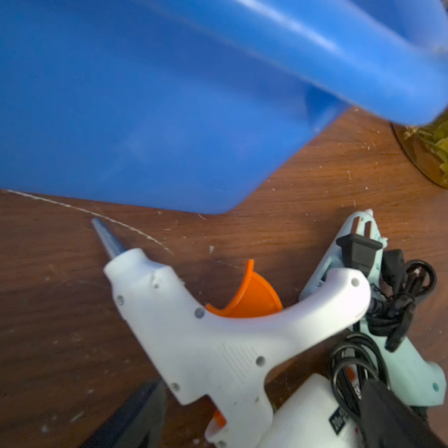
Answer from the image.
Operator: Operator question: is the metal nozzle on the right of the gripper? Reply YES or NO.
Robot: NO.
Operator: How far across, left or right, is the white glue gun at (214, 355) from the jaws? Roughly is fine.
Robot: Left by 19 mm.
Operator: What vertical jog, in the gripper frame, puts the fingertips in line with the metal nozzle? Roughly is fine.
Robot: Up by 34 mm.
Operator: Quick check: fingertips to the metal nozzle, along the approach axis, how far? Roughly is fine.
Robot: About 41 mm.
